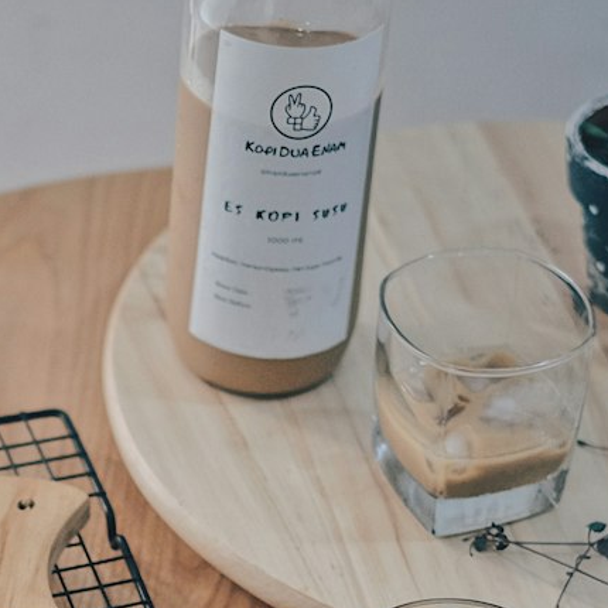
Operator: Quick one: is the clear drinking glass at pixel x=478, y=383 under 0.04 m wide? (Y/N)
Robot: N
Operator: What's the camera's distance to the clear drinking glass at pixel x=478, y=383?
Robot: about 0.989 m
